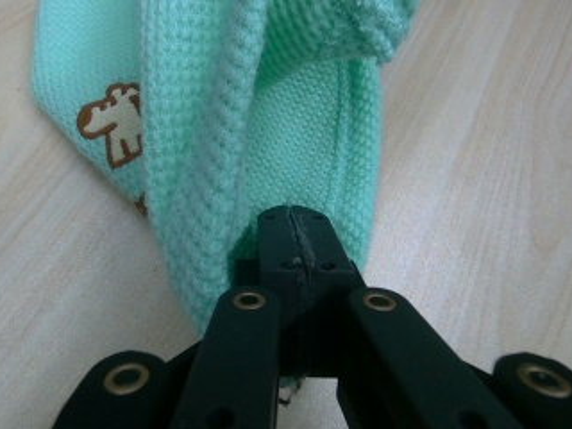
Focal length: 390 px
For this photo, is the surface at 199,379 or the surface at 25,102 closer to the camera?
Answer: The surface at 199,379
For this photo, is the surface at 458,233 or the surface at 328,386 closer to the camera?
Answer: The surface at 328,386
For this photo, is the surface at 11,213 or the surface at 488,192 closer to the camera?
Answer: The surface at 11,213
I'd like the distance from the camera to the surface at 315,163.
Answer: 11 cm
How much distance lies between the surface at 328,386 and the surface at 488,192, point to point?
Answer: 9 cm
